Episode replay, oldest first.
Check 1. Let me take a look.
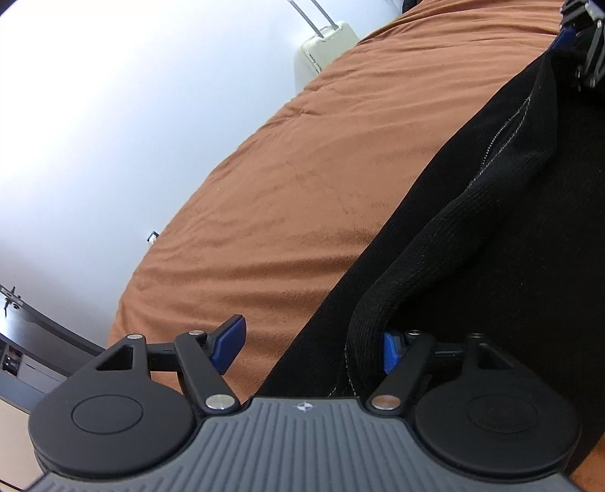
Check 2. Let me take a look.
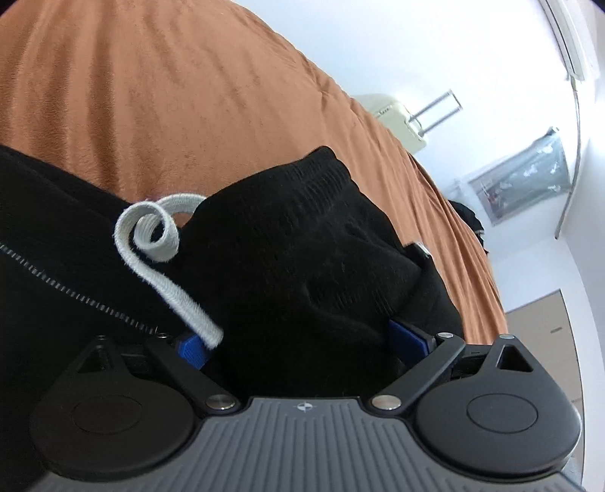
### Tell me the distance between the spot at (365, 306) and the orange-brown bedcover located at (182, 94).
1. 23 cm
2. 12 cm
1.

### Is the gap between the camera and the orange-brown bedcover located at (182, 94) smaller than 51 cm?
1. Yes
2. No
1.

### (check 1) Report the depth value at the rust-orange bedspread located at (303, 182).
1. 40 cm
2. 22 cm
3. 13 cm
1.

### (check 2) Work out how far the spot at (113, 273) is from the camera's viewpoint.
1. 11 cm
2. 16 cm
1.

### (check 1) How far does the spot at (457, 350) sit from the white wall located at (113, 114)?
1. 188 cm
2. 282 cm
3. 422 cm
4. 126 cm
1.

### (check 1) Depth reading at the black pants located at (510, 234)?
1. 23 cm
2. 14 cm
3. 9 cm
2.

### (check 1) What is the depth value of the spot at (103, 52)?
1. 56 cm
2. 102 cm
2.

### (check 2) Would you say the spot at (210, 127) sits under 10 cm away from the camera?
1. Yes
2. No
2.

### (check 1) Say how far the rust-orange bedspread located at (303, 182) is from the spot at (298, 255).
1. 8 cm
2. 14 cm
2.

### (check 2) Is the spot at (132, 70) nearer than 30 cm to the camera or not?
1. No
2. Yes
2.

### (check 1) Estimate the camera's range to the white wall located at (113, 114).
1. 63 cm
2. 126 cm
2.

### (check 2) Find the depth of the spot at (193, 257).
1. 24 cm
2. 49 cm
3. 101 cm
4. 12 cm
4.

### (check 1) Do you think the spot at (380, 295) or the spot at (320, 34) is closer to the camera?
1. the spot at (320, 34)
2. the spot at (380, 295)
2.

